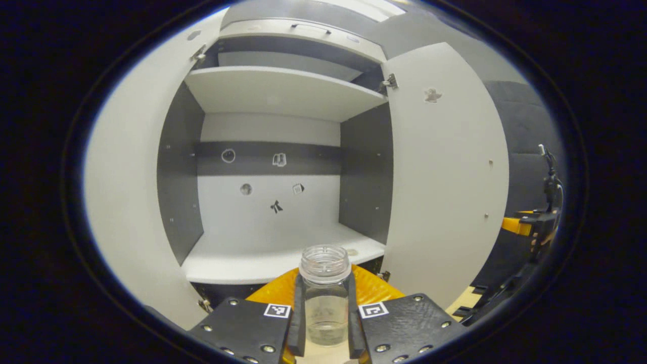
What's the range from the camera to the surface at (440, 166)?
0.254 m
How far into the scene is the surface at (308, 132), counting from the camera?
0.569 m
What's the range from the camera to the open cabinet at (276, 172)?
0.524 m
